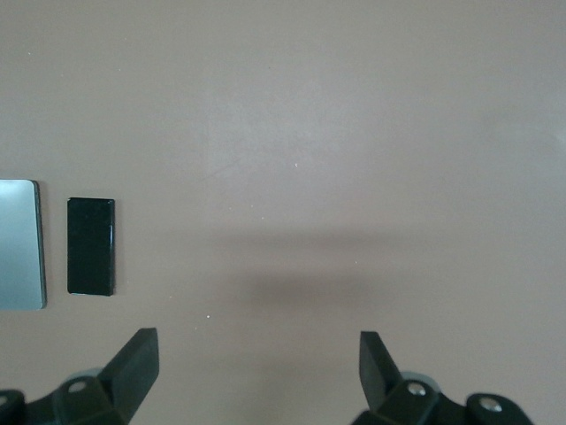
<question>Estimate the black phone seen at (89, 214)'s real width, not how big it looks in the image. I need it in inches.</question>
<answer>About 3.0 in.</answer>
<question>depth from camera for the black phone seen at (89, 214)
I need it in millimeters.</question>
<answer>Maybe 539 mm.</answer>
